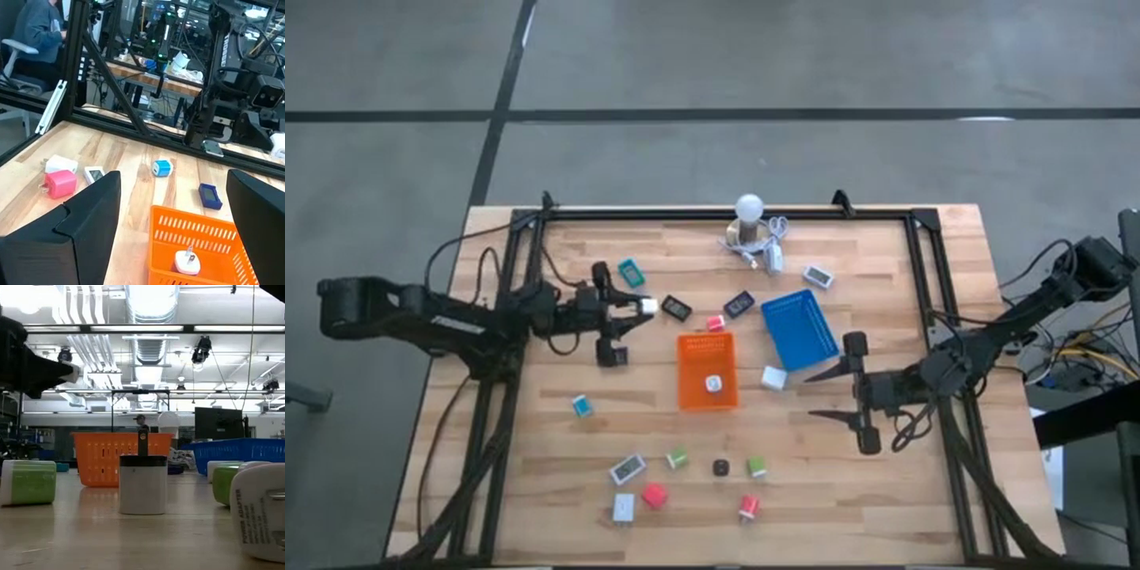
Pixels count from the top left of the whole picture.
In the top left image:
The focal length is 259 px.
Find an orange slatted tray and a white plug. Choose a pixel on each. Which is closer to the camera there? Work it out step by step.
Orange slatted tray: at (200, 236), depth ≈ 38.3 cm
White plug: at (185, 262), depth ≈ 31.9 cm
Depths: 31.9 < 38.3
Closer: white plug
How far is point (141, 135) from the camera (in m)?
0.696
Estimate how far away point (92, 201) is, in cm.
7.7
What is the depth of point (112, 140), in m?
0.662
